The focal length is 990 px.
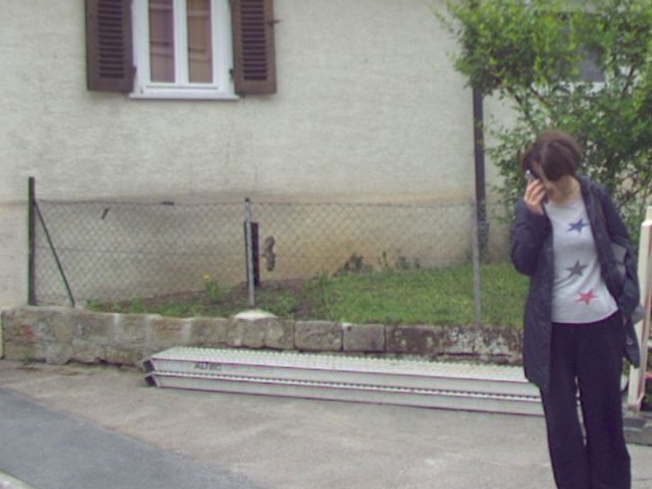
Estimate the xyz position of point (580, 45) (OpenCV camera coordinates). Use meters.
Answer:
(1.99, -1.51, 7.60)

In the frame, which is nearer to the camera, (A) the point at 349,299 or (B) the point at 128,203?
(A) the point at 349,299

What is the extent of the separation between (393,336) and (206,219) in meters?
2.49

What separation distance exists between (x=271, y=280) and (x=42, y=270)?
195cm

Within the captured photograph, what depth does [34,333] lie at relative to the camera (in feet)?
26.8

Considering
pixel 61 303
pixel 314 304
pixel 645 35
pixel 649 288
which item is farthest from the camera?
pixel 61 303

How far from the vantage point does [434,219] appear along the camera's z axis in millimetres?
9620

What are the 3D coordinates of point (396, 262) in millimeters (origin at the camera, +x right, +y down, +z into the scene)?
(663, 162, 9305)

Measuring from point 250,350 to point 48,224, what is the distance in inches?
87.5

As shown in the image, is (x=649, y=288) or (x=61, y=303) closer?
(x=649, y=288)

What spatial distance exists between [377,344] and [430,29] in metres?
3.87

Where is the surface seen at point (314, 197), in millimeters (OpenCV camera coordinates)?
(-97, -432, 9252)

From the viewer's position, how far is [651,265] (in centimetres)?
393

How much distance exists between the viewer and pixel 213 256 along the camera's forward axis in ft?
28.9

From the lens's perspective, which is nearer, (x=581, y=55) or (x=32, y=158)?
(x=581, y=55)

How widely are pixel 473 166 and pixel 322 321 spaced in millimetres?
3255

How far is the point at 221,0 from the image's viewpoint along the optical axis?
9.12 m

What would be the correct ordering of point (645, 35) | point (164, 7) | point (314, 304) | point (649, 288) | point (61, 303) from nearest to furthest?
point (649, 288), point (645, 35), point (314, 304), point (61, 303), point (164, 7)

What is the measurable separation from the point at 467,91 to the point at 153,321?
4018mm

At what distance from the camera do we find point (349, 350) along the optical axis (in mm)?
7130

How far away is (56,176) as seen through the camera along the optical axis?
28.3 ft

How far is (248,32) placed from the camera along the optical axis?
900 centimetres

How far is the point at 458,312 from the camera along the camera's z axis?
7.10 m
